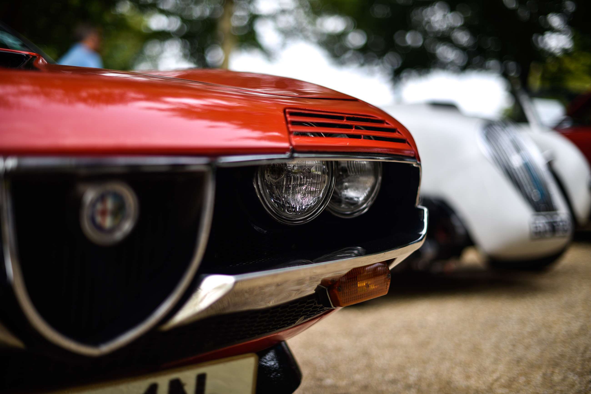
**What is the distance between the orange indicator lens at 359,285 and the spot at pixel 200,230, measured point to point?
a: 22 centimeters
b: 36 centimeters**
b

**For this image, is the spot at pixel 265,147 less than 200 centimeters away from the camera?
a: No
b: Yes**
b

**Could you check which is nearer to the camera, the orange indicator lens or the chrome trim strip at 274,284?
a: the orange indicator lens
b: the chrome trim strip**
b

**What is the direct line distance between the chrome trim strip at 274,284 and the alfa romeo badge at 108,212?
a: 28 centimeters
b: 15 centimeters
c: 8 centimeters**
a

